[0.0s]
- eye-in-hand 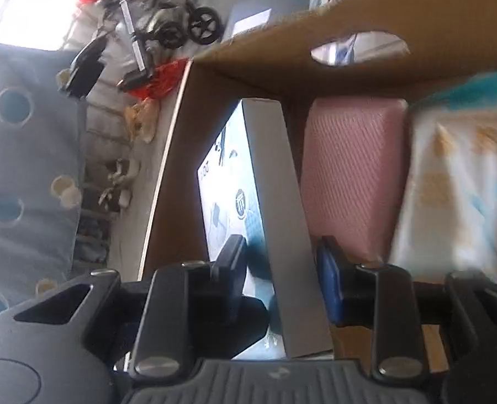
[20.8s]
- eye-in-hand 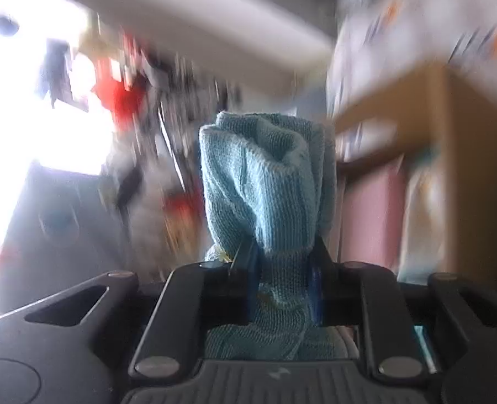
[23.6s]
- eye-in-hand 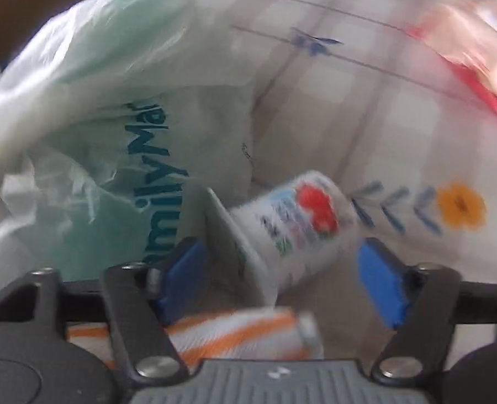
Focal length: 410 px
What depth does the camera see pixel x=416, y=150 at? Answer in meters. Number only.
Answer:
0.27
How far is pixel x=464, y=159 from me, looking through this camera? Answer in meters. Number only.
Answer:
0.27
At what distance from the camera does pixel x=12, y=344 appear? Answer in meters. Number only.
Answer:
0.06
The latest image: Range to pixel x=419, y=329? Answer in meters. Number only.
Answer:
0.07
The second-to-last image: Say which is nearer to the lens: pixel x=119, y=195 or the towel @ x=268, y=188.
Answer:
towel @ x=268, y=188
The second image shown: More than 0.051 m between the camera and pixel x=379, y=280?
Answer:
yes
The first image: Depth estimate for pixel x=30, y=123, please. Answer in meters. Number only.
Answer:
2.43
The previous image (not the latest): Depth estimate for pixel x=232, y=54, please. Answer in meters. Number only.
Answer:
1.84
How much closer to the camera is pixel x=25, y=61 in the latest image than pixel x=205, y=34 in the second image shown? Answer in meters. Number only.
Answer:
1.61
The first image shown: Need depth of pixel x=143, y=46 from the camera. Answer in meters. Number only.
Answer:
2.01
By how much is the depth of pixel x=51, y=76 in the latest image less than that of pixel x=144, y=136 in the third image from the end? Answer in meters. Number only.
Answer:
2.27
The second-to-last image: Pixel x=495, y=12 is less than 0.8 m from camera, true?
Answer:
yes
